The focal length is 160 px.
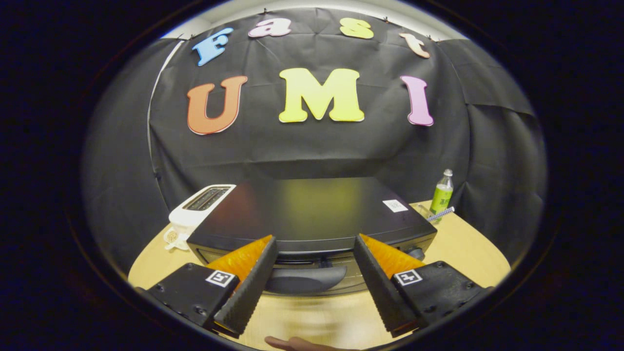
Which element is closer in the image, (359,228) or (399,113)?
(359,228)

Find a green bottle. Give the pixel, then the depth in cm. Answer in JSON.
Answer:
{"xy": [442, 195], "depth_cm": 36.2}

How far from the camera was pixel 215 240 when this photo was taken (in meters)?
0.147

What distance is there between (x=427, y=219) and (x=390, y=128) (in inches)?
17.45

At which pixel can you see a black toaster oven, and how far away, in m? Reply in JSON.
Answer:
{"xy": [312, 209], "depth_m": 0.222}

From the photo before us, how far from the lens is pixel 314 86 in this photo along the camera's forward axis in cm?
53.2

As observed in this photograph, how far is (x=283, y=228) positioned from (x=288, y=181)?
0.169 metres

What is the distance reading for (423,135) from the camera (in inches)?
23.04

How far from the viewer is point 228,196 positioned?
0.259 metres

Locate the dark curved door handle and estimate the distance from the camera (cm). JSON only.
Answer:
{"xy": [304, 279], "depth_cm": 11.8}

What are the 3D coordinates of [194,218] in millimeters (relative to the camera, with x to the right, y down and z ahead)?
(-231, 80, 234)

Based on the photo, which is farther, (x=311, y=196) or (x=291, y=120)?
(x=291, y=120)

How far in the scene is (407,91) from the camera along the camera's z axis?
0.525 meters

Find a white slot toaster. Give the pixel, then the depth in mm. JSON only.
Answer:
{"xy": [200, 206], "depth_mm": 280}

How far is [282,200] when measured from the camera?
25.1 cm

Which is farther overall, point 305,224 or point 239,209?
point 239,209

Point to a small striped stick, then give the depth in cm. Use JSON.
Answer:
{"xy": [441, 214], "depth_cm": 28.3}

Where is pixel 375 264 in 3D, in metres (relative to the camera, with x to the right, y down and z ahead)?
(0.040, 0.064, 0.088)

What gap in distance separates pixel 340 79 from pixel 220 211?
2.216 ft

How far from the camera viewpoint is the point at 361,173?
62.0cm

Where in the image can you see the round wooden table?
(468, 254)

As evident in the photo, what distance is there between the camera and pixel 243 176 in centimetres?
59.4

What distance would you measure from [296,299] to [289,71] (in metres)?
0.838
